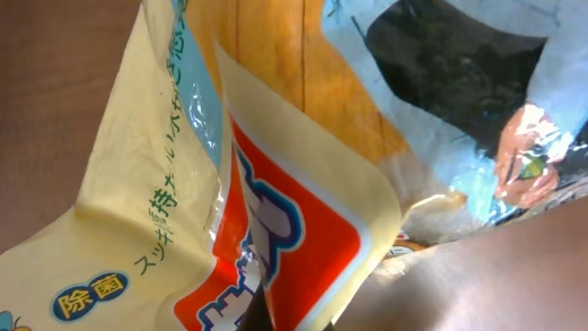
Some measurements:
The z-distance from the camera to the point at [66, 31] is 0.236m.
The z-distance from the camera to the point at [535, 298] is 0.385m.
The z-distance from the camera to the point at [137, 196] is 0.245m.
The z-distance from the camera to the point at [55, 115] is 0.239m.
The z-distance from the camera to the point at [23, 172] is 0.237m.
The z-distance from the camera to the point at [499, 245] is 0.361m.
